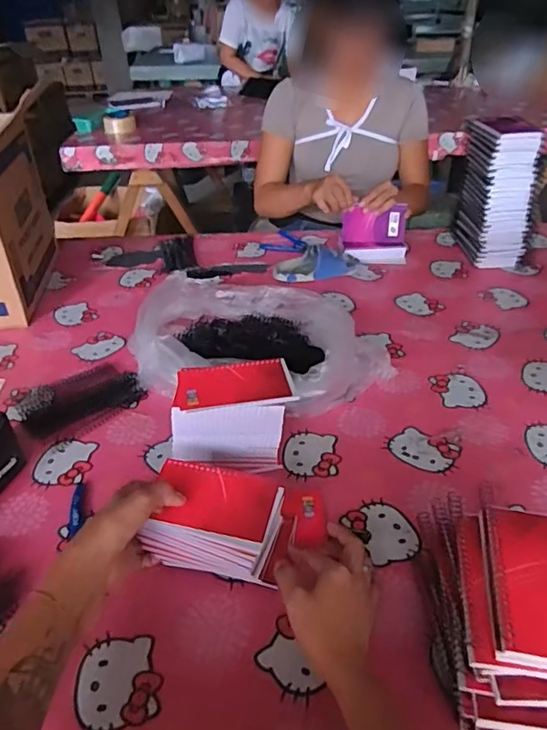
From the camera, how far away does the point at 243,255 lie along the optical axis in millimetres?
1232

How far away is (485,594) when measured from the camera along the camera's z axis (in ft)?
1.423

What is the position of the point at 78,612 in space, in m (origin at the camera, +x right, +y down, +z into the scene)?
(-0.162, 0.205, 0.452)

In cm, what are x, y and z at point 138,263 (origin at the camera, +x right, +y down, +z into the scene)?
(-30.3, -23.0, 122.4)

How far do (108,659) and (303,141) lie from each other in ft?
4.064

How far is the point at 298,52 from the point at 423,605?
124.2 centimetres

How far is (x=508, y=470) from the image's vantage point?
26.68 inches

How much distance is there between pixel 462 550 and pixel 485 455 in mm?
253

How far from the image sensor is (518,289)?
106.7 cm

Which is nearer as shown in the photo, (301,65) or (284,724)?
(284,724)

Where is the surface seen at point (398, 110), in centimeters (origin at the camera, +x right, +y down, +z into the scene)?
(31.1, -63.2, 135.2)

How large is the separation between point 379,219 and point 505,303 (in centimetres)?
32.9

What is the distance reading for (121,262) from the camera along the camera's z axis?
4.044 feet

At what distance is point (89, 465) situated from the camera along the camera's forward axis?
0.709 metres

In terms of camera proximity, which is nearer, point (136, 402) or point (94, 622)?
point (94, 622)

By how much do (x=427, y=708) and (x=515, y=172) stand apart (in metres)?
0.935

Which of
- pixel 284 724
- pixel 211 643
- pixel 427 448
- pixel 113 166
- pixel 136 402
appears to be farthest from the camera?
pixel 113 166

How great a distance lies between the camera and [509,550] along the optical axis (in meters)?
0.450

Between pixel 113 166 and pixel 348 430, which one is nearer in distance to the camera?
pixel 348 430

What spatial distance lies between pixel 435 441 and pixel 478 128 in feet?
2.235

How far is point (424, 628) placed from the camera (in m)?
0.520

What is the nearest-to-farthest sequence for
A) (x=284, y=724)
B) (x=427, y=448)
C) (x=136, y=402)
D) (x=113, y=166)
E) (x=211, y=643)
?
(x=284, y=724) < (x=211, y=643) < (x=427, y=448) < (x=136, y=402) < (x=113, y=166)

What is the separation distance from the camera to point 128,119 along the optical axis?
2372 mm
